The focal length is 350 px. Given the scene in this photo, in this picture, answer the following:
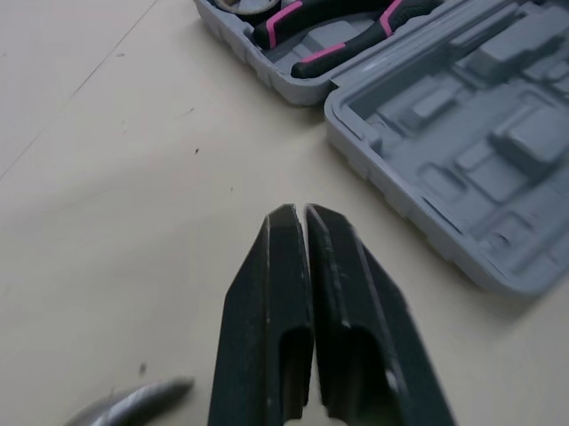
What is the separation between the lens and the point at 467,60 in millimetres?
206

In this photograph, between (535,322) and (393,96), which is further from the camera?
(393,96)

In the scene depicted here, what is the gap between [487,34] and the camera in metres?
0.211

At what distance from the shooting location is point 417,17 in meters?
0.220

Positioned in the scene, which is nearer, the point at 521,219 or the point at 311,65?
the point at 521,219

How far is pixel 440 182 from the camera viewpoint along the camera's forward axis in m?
0.172

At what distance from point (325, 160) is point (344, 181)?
18mm

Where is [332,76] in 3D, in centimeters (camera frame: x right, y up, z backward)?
(2.8, 8.0, -20.5)

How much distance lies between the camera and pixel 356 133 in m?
0.180

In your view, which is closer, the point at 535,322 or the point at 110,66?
the point at 535,322

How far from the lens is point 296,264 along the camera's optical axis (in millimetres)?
67

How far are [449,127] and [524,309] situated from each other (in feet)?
0.324

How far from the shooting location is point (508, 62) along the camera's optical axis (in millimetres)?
200

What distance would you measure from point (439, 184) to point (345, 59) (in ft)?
0.316

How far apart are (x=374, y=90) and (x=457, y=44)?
63 mm

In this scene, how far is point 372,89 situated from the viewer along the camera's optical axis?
0.198 m

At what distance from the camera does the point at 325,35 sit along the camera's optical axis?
0.771 ft

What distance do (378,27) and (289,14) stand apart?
61mm

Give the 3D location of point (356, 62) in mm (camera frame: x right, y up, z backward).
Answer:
(42, 88, -204)

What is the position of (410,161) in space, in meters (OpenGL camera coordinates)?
(0.064, 0.027, -0.178)

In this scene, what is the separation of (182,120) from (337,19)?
0.129 meters
